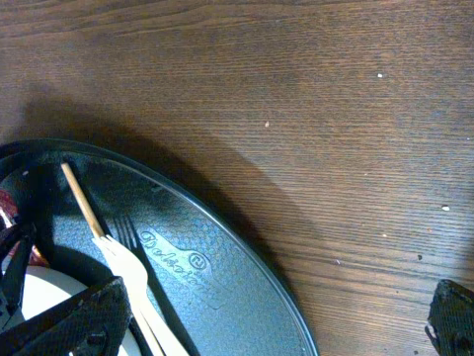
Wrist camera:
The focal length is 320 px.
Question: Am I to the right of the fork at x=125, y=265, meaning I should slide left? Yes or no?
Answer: Yes

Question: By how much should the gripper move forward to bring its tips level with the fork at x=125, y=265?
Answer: Around 5.1in

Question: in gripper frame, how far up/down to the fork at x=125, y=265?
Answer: 3.9in down

